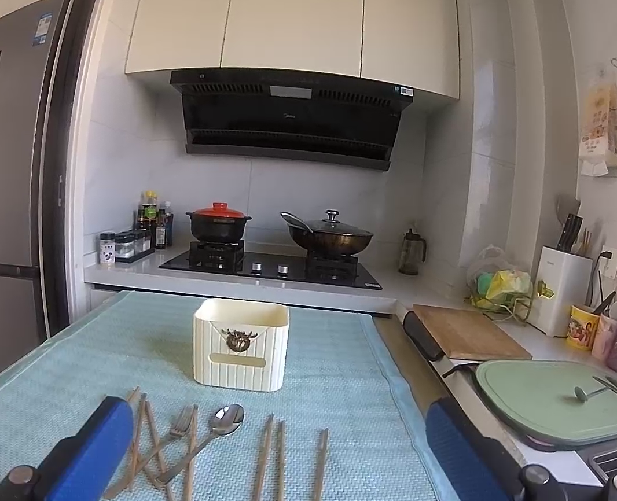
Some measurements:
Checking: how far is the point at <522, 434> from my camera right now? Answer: approximately 382 mm
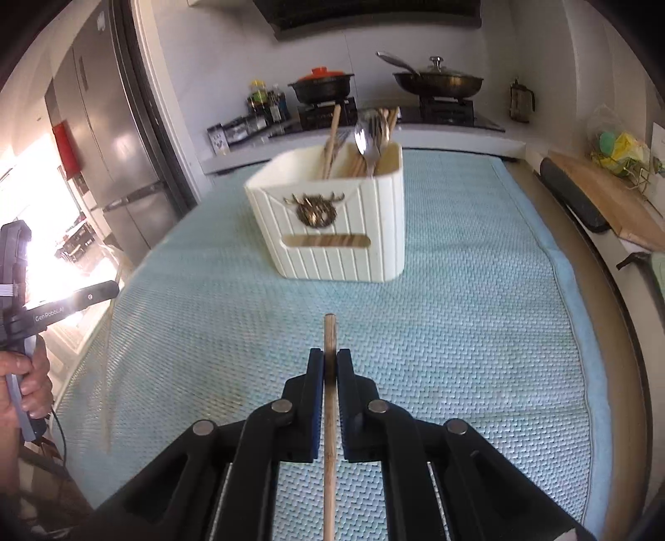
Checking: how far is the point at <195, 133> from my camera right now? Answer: approximately 686 mm
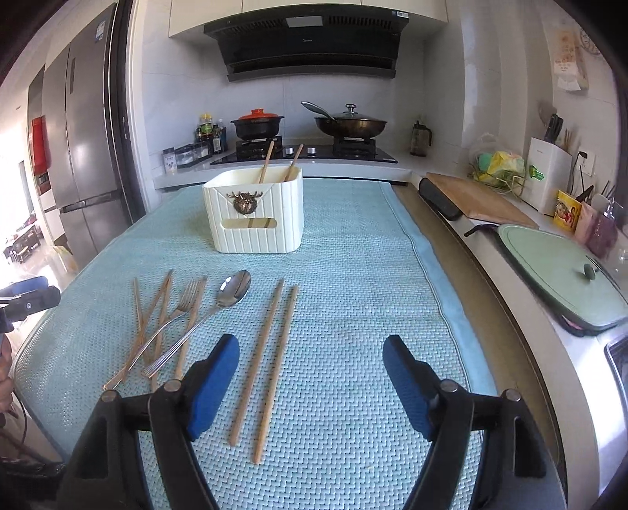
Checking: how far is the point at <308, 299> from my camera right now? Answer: approximately 316 mm
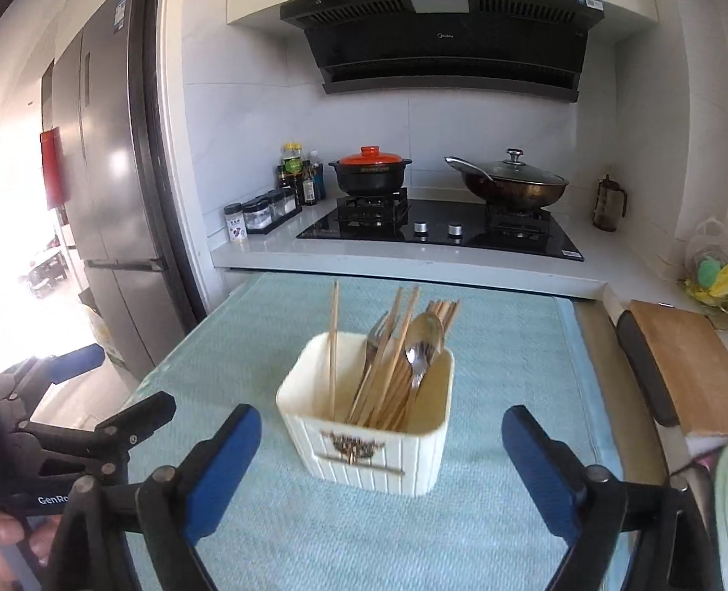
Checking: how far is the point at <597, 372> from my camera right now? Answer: approximately 414 mm
